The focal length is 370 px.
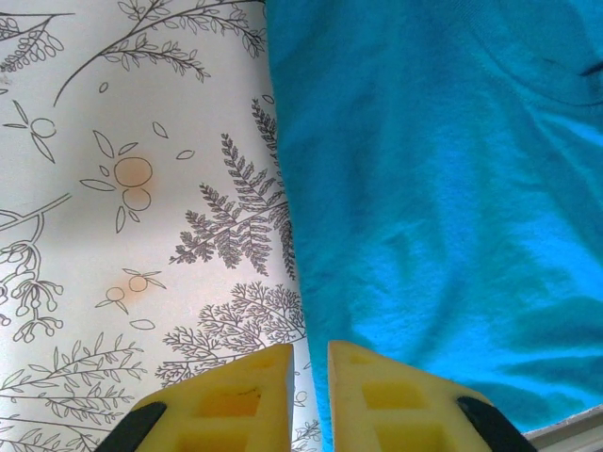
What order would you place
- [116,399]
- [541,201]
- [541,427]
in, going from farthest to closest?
1. [541,427]
2. [541,201]
3. [116,399]

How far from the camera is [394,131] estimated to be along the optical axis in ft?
0.496

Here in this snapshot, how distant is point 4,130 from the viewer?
117mm

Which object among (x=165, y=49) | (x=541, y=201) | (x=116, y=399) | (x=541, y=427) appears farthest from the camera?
(x=541, y=427)

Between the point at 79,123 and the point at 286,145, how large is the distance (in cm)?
7.2

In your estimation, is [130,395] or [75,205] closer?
[75,205]

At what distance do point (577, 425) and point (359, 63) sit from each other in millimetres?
291

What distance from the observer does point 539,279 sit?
0.607ft

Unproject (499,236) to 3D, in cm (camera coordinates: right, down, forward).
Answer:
(9.2, 0.5, 17.1)

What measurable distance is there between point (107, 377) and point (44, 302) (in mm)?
39

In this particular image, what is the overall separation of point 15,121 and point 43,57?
0.89 inches

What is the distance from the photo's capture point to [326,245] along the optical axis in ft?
0.498

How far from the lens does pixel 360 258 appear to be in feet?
0.512

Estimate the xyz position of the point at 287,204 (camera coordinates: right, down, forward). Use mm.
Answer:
(-7, -9, 157)

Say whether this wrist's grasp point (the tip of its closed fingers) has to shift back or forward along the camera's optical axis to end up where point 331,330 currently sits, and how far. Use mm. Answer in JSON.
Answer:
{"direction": "forward", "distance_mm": 68}

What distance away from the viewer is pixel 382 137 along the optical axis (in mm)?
151

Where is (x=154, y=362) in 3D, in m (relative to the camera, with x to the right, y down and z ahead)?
(-0.062, 0.056, 0.152)

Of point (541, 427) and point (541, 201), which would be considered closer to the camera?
point (541, 201)

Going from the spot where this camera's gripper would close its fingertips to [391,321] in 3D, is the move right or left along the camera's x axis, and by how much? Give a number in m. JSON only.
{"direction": "right", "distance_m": 0.038}

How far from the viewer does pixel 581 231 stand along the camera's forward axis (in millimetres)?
184

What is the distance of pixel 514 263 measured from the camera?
0.177 meters

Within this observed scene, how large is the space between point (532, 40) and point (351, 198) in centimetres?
10.4

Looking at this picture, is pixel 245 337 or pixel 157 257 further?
pixel 245 337

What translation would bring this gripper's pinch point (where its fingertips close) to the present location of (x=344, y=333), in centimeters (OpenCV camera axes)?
(1.6, 1.4, 7.0)

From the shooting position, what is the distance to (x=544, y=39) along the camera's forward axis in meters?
0.158

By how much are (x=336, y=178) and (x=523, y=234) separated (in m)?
0.097

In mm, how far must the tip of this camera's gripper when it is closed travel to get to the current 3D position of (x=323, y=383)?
84
